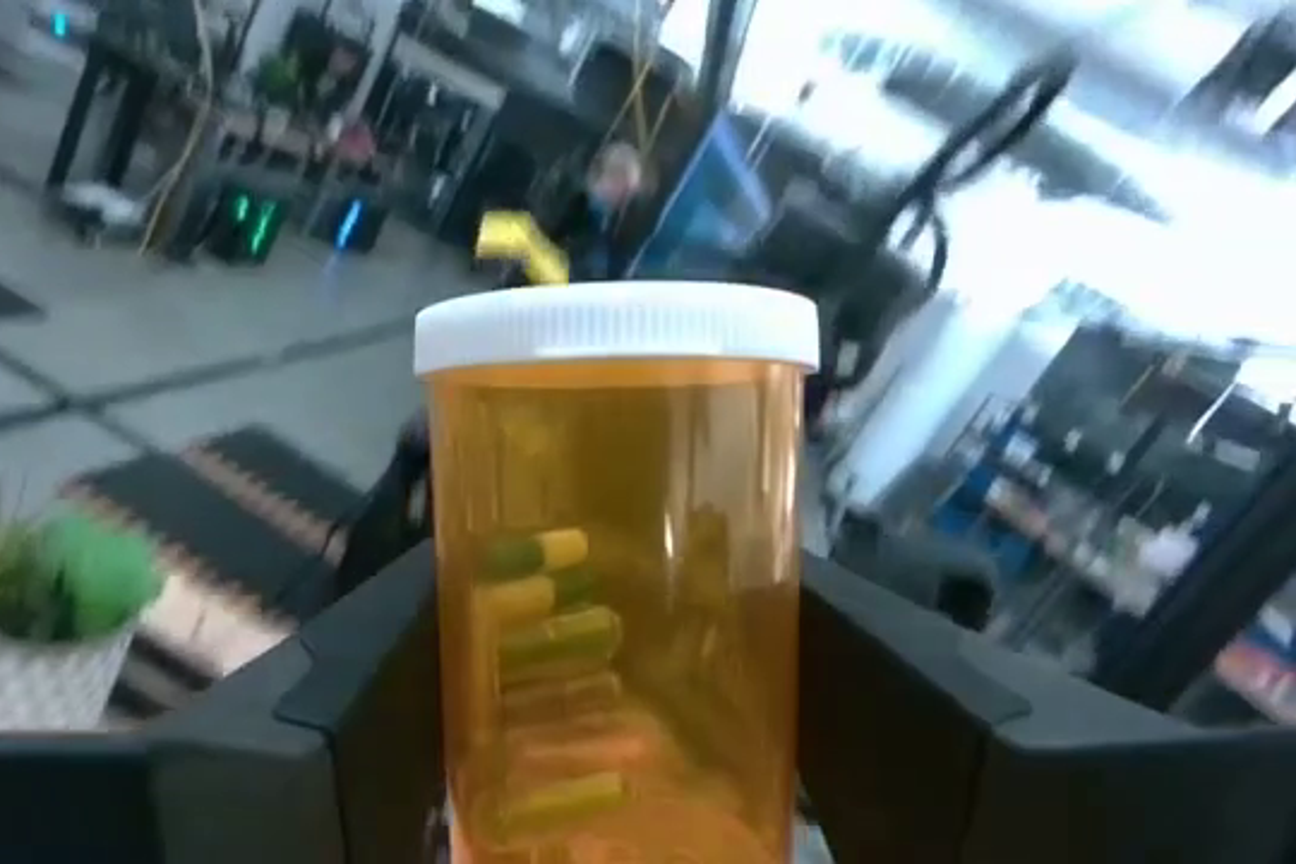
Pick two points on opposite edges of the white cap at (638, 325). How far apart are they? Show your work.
Actual size ≈ 4.3 cm
Edges: (415, 328), (816, 323)
Size in the image = √((816 - 415)² + (328 - 323)²) = 401 px
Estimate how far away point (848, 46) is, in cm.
367.8
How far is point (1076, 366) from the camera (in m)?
4.063
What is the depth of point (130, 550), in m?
0.555
